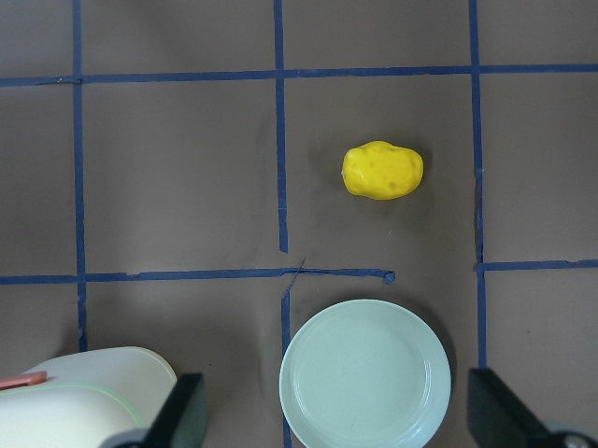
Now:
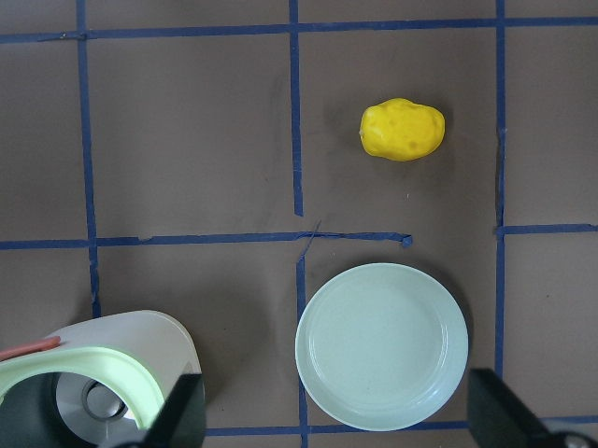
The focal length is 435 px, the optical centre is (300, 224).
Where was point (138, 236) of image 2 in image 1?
[127, 272]
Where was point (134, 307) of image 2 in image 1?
[120, 343]
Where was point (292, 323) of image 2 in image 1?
[277, 359]
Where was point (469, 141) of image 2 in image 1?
[448, 181]
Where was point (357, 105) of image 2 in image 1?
[340, 147]
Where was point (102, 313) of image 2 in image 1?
[88, 348]
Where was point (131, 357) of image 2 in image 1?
[113, 394]
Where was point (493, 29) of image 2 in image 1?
[469, 76]
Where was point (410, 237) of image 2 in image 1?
[393, 273]
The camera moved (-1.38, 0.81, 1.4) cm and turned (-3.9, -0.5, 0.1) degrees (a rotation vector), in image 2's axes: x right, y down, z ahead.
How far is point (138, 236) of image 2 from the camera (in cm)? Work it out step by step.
Same point in image 1: (127, 272)
Lens distortion: small
Without the rotation = (127, 272) rotated by (3.9, 0.5, -0.1) degrees = (132, 242)
Parallax in x = 132 - 138 = -6 px, too small to triangulate
Estimated depth ≈ 51.8 cm
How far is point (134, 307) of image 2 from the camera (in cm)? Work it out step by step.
Same point in image 1: (120, 343)
Lens distortion: small
Without the rotation = (120, 343) rotated by (3.9, 0.5, -0.1) degrees = (127, 312)
Parallax in x = 127 - 134 = -7 px, too small to triangulate
Estimated depth ≈ 52.5 cm
